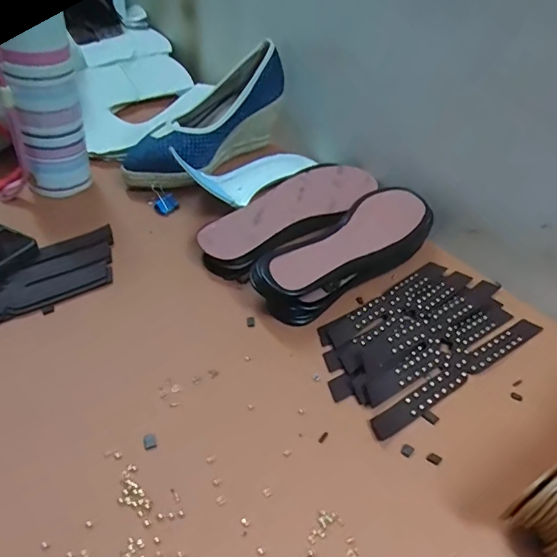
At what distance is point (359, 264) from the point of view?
0.45 meters

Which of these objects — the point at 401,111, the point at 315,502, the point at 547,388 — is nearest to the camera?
the point at 315,502

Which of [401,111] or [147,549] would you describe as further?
[401,111]

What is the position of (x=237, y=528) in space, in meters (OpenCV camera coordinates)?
(-0.027, 0.163, 0.308)

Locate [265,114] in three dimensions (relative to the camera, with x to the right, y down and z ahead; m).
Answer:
(-0.016, -0.202, 0.581)

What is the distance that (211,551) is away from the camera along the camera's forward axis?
0.973ft

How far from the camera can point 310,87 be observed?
57.9 centimetres

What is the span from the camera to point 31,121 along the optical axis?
1.438ft

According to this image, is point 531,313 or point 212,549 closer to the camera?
point 212,549

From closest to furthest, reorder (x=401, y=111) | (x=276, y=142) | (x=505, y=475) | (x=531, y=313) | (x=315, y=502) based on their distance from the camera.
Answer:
(x=315, y=502), (x=505, y=475), (x=531, y=313), (x=401, y=111), (x=276, y=142)

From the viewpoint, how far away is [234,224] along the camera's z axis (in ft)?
1.53

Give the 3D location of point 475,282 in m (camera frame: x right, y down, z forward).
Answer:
(0.208, 0.005, 0.498)

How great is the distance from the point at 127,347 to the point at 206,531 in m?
0.21

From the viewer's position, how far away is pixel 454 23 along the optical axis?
0.47m

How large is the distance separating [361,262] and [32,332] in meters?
0.30

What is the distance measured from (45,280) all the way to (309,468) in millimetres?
283

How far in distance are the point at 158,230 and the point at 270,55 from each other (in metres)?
0.24

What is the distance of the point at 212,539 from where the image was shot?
11.87 inches

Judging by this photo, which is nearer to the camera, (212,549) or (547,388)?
(212,549)

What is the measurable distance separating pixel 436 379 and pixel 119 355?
0.980ft

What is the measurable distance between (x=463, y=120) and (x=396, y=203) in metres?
0.12

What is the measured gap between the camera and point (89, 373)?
45.2cm

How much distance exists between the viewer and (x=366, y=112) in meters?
0.56
